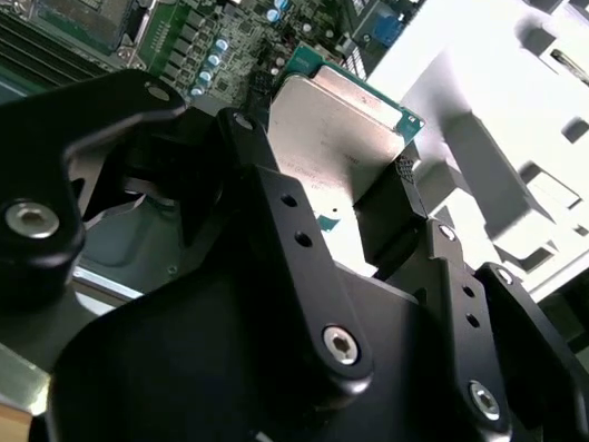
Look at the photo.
pixel 514,94 depth estimate	346 mm
cpu (x, y)	344,134
